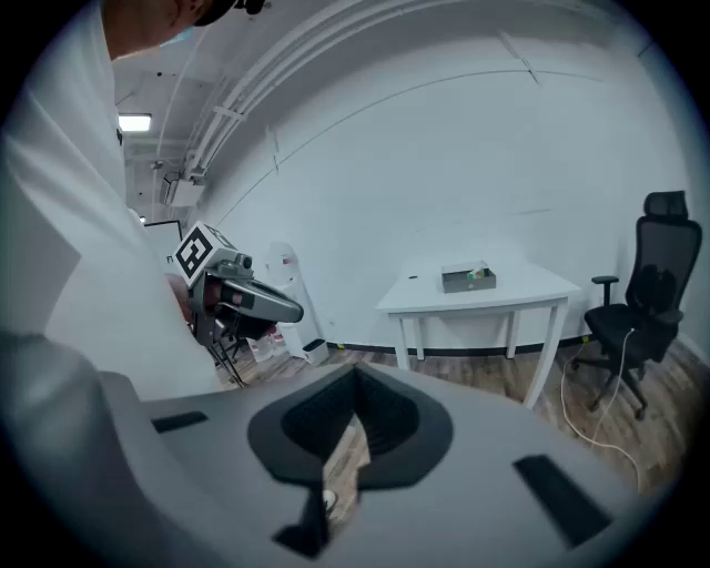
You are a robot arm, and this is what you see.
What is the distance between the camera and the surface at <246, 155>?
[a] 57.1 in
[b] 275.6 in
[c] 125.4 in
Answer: [a]
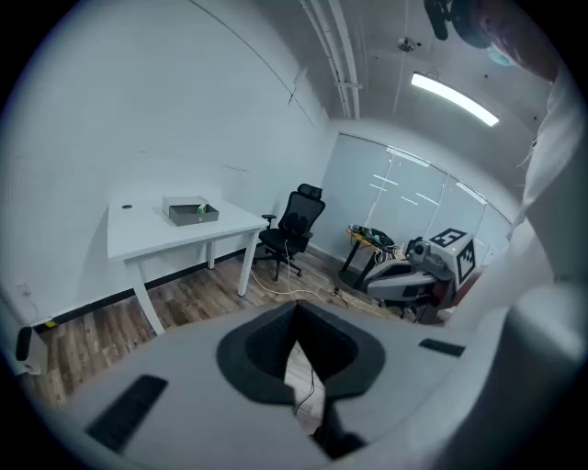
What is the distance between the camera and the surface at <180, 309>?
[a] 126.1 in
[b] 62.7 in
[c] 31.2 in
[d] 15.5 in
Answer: [c]
